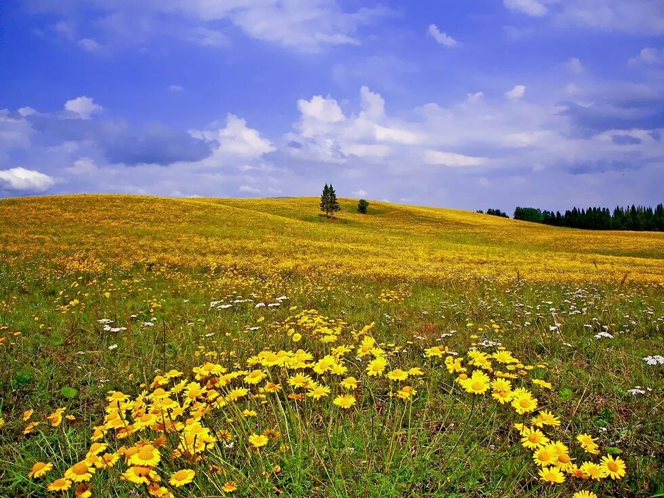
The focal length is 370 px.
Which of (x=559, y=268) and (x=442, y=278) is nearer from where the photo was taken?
(x=442, y=278)

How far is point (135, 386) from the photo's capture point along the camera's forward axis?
15.9 feet

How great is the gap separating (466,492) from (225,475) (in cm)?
150

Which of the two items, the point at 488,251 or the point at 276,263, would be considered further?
the point at 488,251

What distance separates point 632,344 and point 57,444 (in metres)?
8.33

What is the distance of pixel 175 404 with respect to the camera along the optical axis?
2.45 metres

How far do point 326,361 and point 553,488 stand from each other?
1929 mm

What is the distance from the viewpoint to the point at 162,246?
71.5ft

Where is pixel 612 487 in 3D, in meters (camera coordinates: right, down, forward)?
(2.26, 1.92, 2.96)

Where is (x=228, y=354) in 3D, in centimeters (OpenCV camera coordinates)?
(-135, 137, 480)

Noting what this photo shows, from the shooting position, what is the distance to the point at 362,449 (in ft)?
9.26

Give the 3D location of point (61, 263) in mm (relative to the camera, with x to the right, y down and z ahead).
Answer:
(-12228, 643, 16609)

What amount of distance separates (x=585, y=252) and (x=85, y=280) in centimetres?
4238

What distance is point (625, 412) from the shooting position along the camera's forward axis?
3922 mm

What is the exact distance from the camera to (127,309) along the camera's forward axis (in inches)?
380

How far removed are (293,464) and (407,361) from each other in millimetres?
2943

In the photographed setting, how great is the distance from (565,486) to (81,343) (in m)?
7.37

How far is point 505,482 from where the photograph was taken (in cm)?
254

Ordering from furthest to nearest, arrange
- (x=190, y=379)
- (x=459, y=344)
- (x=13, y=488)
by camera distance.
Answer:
(x=459, y=344) → (x=190, y=379) → (x=13, y=488)

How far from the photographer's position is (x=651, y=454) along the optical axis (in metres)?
3.20

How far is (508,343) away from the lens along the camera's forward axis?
6.21m

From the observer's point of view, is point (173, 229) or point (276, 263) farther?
point (173, 229)

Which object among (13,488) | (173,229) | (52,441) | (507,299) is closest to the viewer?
(13,488)
